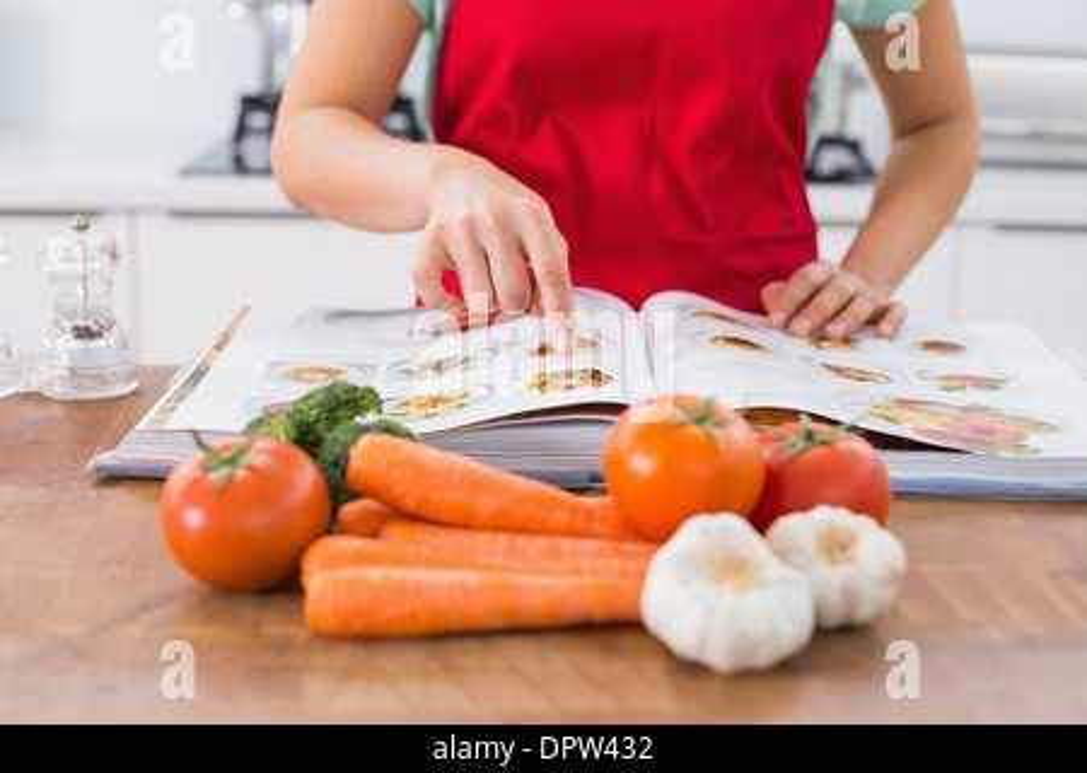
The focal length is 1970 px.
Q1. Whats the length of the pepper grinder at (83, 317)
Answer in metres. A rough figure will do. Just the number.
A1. 0.11

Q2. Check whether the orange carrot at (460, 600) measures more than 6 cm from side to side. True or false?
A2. False.

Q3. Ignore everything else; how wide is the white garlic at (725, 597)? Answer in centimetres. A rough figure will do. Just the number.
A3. 7

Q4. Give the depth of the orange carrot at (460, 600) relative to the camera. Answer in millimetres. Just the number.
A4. 803

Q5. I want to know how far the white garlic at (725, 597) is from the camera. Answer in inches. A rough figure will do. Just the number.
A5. 30

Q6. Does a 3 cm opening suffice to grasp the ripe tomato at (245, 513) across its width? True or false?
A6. False.

